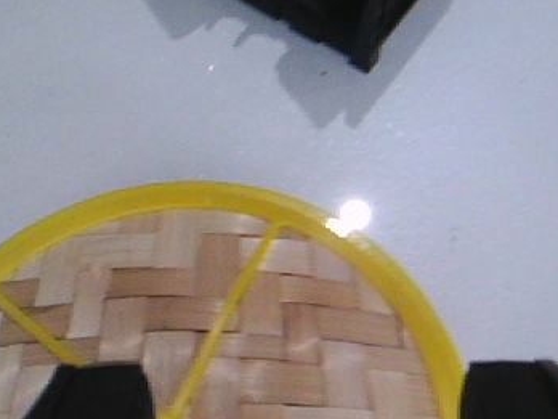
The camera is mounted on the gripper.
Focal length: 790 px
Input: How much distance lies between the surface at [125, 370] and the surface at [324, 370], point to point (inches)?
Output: Approximately 7.0in.
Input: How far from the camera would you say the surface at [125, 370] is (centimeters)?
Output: Approximately 11.1cm.
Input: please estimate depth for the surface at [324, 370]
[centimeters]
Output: Approximately 28.2cm.
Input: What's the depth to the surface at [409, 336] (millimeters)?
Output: Approximately 292mm.
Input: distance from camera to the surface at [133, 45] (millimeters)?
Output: Approximately 520mm.
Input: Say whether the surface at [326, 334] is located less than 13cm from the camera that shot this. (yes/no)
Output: No.
